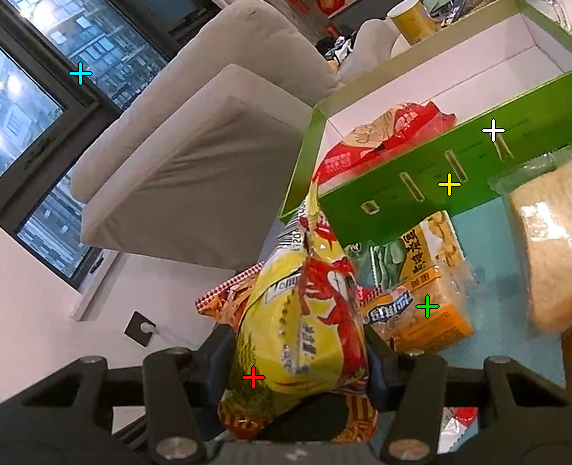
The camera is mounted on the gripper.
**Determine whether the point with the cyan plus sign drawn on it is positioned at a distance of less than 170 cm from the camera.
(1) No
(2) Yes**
2

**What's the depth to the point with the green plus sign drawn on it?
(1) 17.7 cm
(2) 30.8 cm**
1

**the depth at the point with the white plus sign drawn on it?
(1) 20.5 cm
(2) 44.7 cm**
1

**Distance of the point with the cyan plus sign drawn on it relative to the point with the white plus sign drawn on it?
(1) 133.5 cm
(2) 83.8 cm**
1

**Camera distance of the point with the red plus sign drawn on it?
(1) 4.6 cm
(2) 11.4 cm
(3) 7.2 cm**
2

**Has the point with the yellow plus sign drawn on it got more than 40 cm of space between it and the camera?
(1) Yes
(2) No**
2

